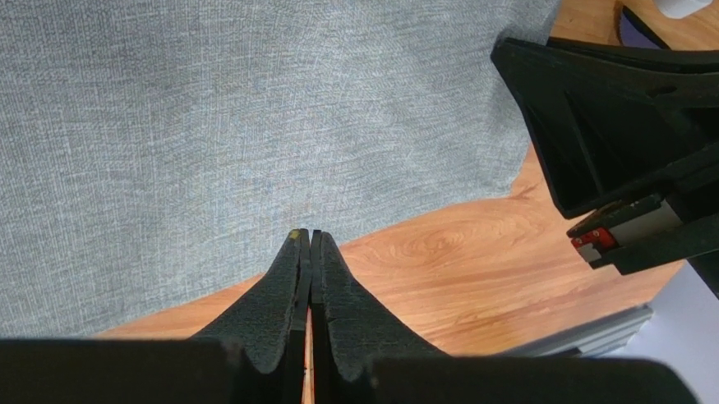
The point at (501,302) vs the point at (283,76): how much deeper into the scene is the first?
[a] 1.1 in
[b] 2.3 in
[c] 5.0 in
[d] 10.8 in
d
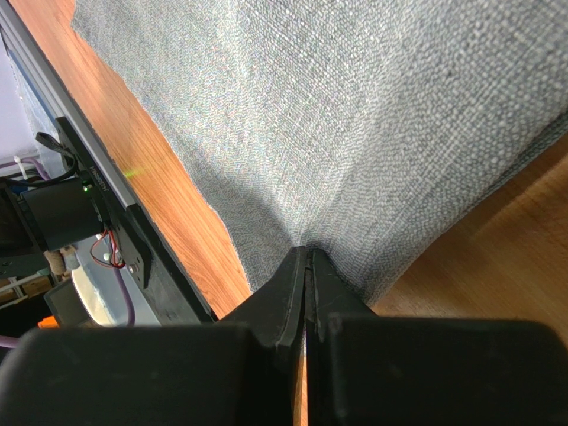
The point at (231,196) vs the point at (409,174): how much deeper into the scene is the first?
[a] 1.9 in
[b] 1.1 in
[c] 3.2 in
c
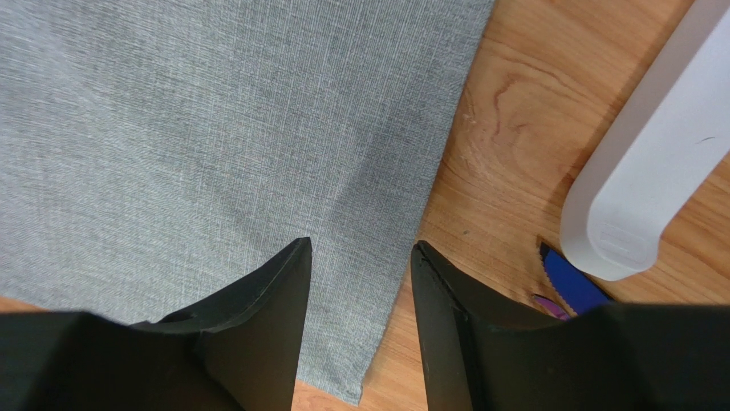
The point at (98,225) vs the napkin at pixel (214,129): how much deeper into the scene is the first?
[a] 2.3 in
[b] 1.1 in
b
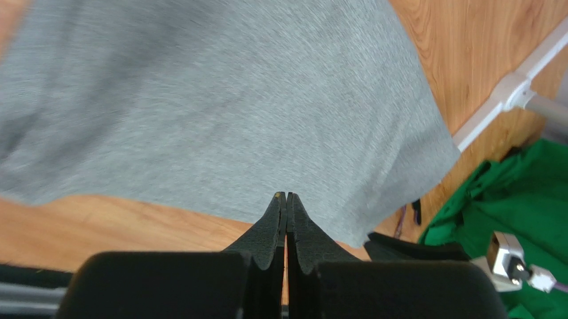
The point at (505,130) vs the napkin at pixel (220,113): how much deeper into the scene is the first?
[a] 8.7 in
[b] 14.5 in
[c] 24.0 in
b
